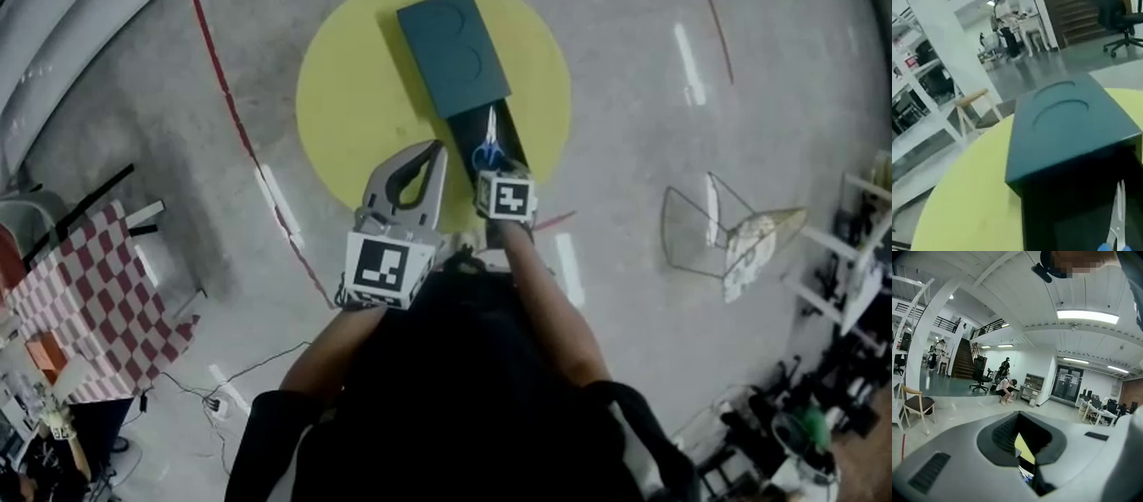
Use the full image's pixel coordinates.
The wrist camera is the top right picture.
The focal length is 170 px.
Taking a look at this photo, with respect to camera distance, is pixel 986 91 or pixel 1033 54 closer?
pixel 986 91

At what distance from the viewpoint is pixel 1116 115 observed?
173 mm

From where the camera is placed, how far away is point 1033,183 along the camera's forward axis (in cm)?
17.0

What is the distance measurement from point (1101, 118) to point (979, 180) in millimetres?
245

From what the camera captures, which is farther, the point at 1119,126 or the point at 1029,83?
the point at 1029,83

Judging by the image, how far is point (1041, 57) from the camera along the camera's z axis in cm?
307.5

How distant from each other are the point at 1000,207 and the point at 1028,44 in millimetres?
3728

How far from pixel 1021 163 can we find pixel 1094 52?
95.91 inches

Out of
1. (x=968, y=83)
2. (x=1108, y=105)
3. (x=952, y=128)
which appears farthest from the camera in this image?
(x=968, y=83)

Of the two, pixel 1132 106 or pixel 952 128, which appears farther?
pixel 952 128

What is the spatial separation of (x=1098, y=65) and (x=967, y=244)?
193.3cm

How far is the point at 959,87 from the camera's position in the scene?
164.4 cm

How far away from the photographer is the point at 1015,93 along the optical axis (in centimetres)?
198.1

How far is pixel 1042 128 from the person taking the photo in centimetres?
21.8

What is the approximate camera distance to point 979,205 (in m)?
0.27

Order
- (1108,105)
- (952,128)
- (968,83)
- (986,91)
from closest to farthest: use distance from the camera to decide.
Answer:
(1108,105) < (986,91) < (952,128) < (968,83)

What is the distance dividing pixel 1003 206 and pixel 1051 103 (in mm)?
168

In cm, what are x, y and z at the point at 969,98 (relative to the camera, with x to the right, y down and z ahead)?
(-28.4, -15.9, 111.2)

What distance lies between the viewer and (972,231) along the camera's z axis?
236 millimetres

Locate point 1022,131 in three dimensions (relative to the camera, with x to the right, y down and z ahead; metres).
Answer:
(0.006, 0.008, 0.233)

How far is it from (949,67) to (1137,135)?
1680 mm

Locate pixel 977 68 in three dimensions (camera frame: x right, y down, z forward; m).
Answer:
(-0.373, -0.515, 1.700)

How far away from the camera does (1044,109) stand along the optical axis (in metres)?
0.26
